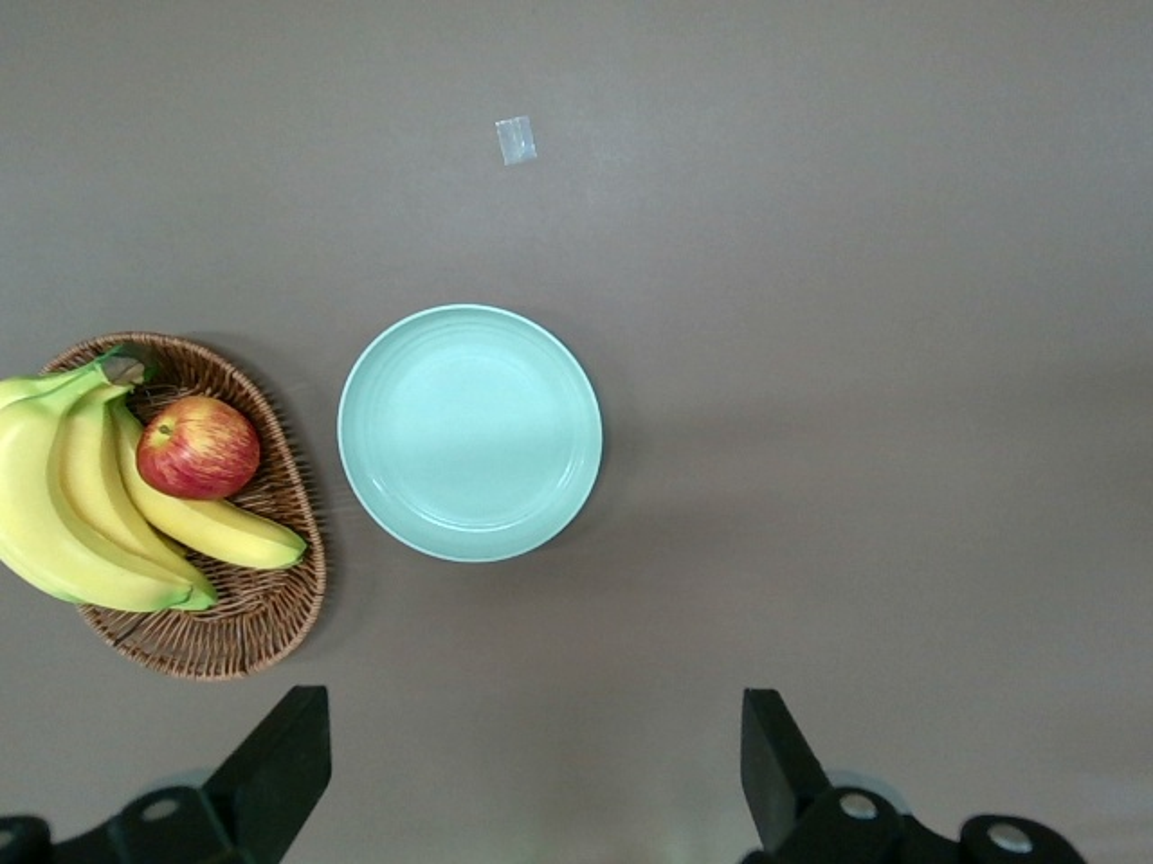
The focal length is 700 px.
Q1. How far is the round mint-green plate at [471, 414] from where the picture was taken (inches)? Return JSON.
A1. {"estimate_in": 21.3}

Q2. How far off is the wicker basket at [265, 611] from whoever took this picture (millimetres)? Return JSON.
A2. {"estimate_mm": 569}

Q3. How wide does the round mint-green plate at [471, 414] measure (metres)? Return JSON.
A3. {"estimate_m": 0.198}

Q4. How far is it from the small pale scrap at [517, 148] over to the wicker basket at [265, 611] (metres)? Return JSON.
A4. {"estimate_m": 0.416}

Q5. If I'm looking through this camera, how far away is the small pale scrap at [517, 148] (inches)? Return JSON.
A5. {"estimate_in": 19.8}

